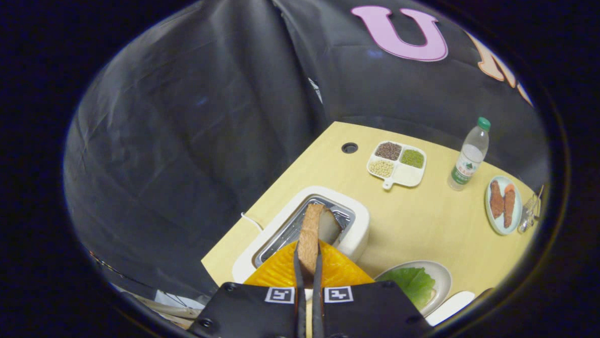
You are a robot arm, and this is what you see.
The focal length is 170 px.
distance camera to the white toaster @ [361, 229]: 0.17 m.
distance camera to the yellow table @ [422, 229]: 0.26 m.
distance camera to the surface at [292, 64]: 0.55 m.
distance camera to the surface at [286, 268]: 0.09 m.
